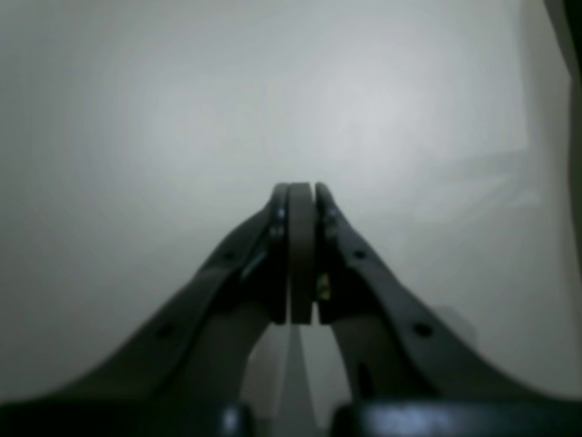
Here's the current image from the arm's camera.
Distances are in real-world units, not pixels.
Distance from point x=418, y=36 to point x=219, y=24?
8.8 centimetres
Distance from point x=279, y=136 to point x=375, y=77?
4.9 centimetres
Distance from point x=330, y=156 to point x=570, y=244?
10.9 centimetres
If I'm looking through this camera, how far away is point x=330, y=156?
14.3 centimetres
